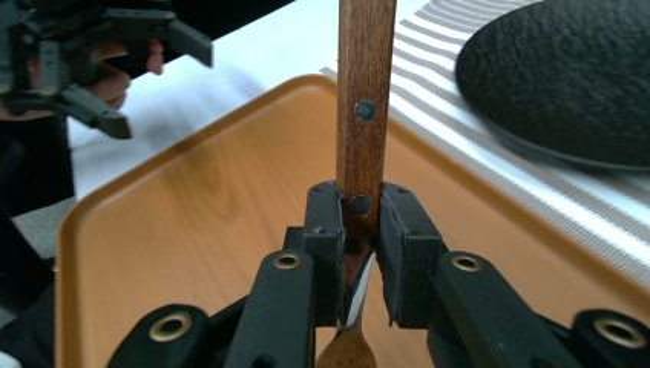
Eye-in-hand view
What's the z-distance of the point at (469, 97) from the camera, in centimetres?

24.4

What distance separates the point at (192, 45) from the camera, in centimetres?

27.0

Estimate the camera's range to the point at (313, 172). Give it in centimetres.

25.7

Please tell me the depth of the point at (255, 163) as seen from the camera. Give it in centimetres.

28.1

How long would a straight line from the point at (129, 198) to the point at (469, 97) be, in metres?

0.292

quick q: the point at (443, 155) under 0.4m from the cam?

Yes

